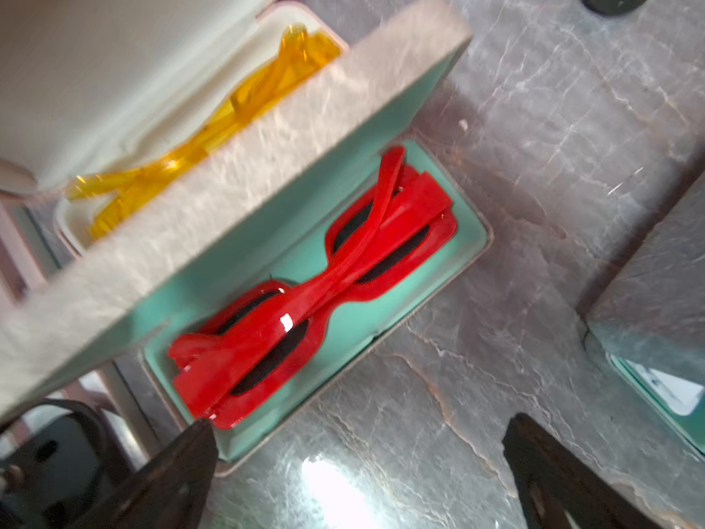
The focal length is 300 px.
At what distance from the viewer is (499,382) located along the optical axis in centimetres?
14.5

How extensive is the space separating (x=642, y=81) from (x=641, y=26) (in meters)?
0.034

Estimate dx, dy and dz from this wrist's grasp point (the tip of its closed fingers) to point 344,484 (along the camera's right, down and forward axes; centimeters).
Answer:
(-0.7, 4.8, 4.6)

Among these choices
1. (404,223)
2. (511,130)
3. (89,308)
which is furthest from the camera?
(511,130)

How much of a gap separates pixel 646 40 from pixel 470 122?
0.116 metres

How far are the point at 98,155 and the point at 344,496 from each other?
19.2cm

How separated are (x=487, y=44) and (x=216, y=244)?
187mm

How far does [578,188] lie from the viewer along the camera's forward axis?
0.514 ft

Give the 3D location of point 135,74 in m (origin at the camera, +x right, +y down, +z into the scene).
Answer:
(-0.100, -0.082, 0.139)

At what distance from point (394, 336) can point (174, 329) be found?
10.4 centimetres

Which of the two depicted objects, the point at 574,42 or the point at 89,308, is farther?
the point at 574,42

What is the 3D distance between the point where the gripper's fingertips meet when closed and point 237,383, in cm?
6.8

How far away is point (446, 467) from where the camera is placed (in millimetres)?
141

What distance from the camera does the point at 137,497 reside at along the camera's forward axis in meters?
0.067

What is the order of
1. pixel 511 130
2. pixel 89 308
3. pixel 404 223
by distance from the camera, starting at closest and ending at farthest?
1. pixel 89 308
2. pixel 404 223
3. pixel 511 130

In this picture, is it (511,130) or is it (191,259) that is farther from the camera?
(511,130)

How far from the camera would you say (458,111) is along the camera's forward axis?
16.5 cm

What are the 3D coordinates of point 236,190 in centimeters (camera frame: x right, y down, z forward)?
(-2.9, -1.7, 7.5)

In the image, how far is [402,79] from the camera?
7.8 centimetres

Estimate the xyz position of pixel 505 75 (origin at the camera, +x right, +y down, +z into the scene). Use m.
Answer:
(0.089, -0.102, 0.167)

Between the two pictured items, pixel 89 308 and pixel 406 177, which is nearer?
pixel 89 308

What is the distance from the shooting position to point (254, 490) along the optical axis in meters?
0.143

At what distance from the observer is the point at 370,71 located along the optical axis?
0.077 m

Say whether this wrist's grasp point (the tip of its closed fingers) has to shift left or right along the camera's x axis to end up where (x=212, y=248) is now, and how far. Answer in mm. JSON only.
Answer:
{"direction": "left", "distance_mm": 40}

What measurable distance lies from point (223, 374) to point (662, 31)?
29.6 centimetres

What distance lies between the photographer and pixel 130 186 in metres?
0.144

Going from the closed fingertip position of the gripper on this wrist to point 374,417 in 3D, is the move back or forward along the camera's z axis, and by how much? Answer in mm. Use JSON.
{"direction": "forward", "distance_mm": 50}
